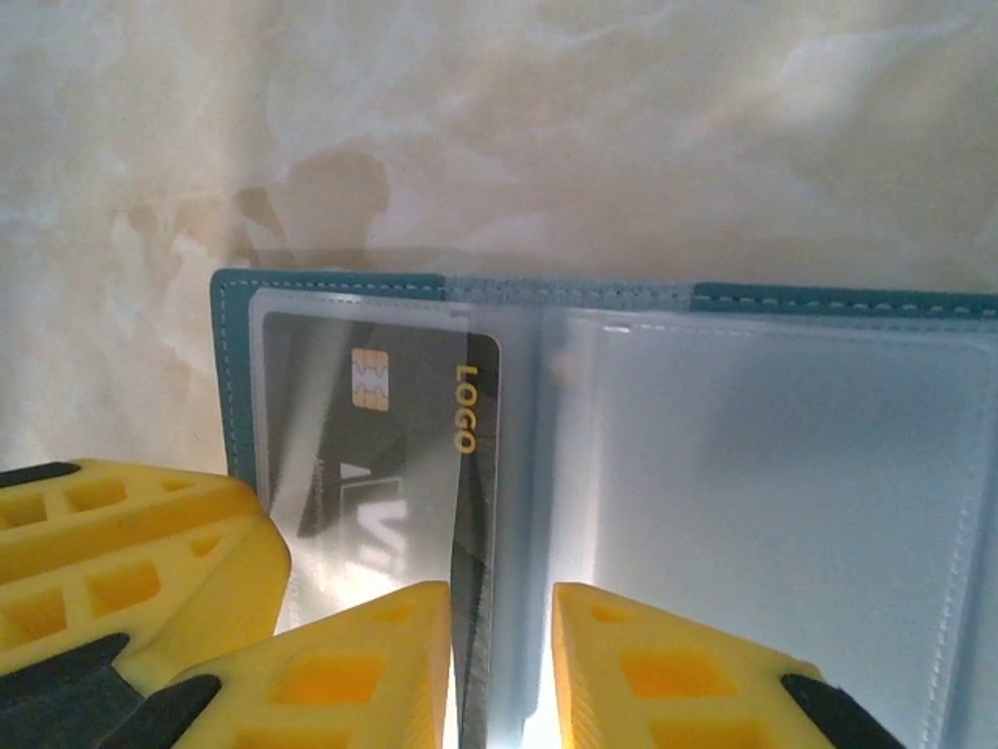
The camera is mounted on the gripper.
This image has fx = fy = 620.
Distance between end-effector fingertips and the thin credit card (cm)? ~3.2 centimetres
